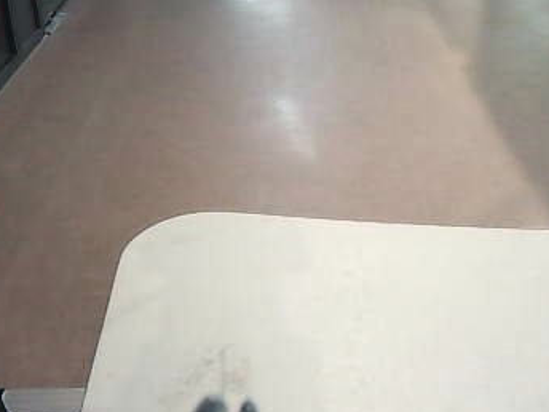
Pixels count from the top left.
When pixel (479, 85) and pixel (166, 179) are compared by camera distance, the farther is pixel (479, 85).
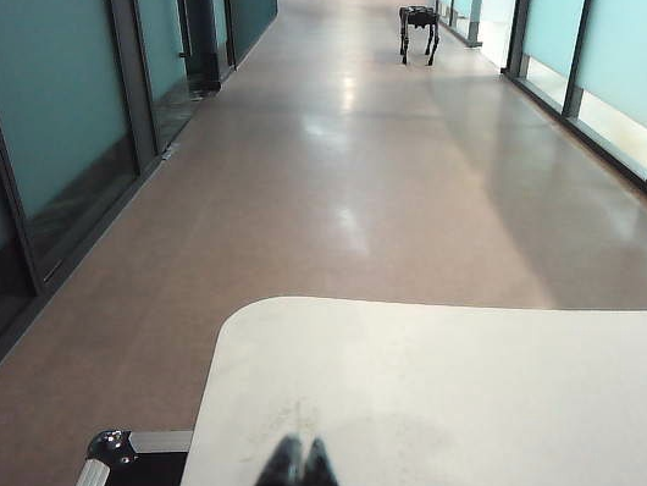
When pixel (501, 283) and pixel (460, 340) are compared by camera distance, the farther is pixel (501, 283).
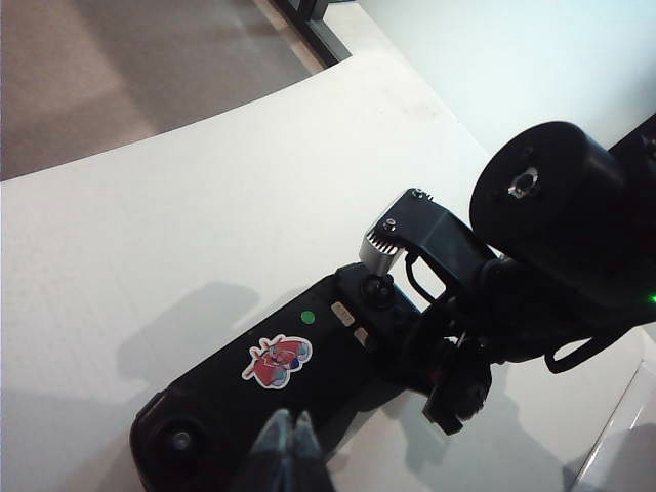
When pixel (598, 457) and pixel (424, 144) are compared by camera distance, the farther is pixel (424, 144).
